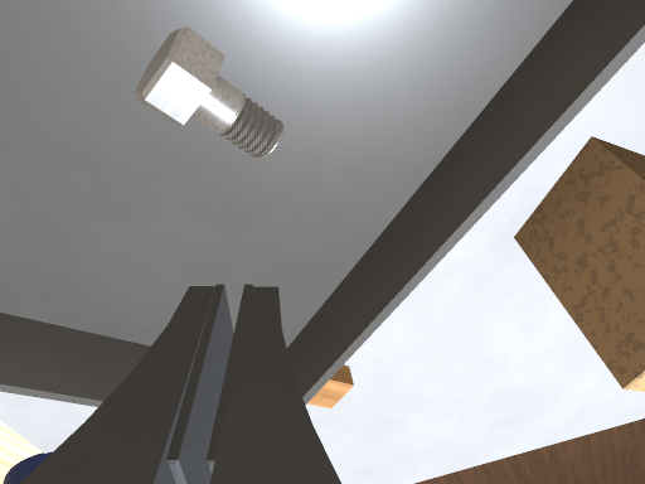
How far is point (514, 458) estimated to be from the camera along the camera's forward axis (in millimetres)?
2136

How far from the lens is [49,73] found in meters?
0.161

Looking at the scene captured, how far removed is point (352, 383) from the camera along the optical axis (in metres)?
0.284

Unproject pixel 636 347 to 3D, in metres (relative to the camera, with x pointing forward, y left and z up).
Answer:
(0.181, -0.113, -0.038)

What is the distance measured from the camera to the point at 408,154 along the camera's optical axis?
0.668ft

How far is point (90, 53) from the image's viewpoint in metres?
0.159

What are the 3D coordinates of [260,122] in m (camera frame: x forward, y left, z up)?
(0.166, 0.021, 0.039)

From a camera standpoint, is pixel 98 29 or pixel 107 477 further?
pixel 98 29

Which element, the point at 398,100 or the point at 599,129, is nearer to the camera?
the point at 398,100

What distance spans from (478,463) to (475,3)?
0.364 metres

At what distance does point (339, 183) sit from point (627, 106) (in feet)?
0.410

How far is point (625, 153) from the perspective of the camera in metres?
0.216

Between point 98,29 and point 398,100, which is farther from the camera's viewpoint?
point 398,100

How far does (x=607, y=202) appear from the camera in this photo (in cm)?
20.3

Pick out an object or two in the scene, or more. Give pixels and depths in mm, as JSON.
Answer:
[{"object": "tray", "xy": [295, 219], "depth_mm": 215}, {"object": "bolt", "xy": [203, 95], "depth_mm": 148}]

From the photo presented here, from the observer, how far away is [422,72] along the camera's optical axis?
18.2cm

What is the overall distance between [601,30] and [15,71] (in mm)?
185

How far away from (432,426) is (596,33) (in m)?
0.280
